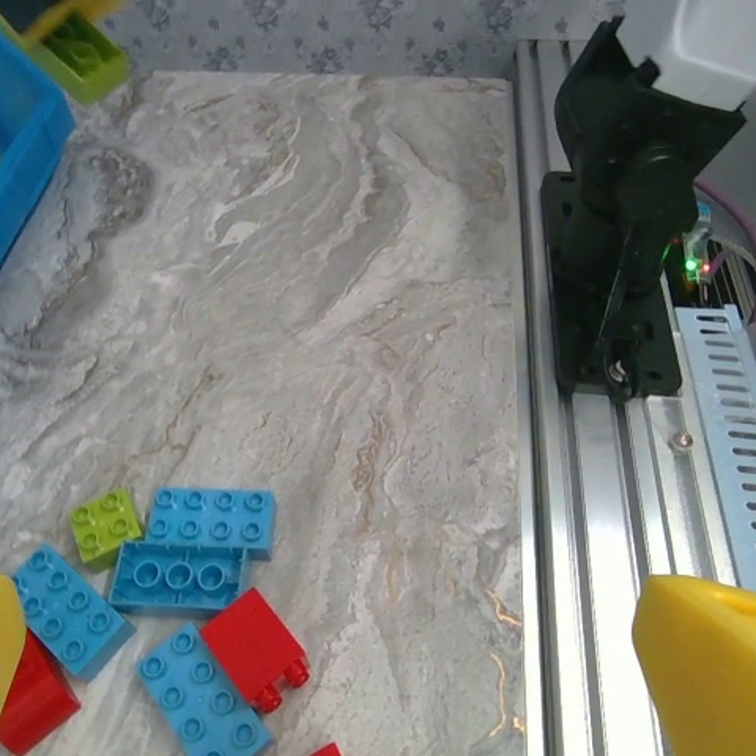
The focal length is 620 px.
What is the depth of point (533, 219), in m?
0.459
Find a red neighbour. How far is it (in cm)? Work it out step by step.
Position in the image: (248, 637)
Opposite edges: (224, 610), (280, 682)
Apparent span = √((280 − 224)² + (682 − 610)²) = 91 px
True span ≈ 4.0 cm
Distance = focal length × true span / apparent span = 620 × 4.0 / 91 = 27.3 cm
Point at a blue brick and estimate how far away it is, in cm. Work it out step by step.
Position in the image: (194, 693)
Opposite edges: (170, 726), (231, 683)
Apparent span = √((231 − 170)² + (726 − 683)²) = 75 px
True span ≈ 3.1 cm
Distance = focal length × true span / apparent span = 620 × 3.1 / 75 = 25.6 cm
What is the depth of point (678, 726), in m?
0.082
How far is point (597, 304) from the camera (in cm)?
39.5
